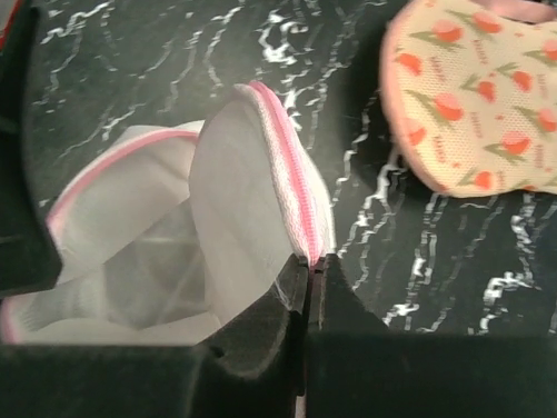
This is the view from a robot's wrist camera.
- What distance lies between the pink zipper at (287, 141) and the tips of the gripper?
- around 39 mm
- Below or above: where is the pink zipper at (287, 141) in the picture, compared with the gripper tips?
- above
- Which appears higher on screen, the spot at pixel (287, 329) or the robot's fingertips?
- the robot's fingertips
